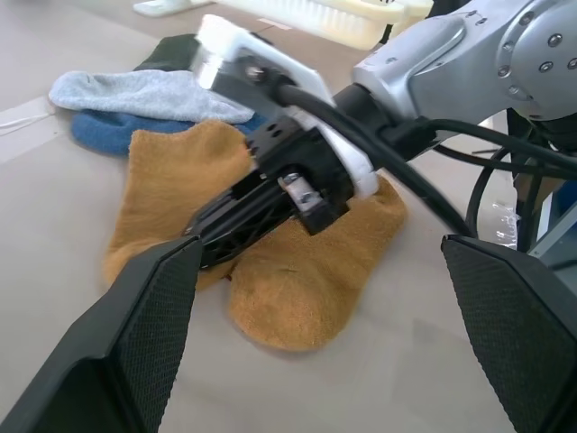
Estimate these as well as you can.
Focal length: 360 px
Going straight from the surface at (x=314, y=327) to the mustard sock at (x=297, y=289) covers 21 mm.
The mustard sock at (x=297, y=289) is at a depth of 190 mm.
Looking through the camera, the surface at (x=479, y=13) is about 164 mm away.
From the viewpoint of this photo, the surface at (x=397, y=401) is 170 mm away.
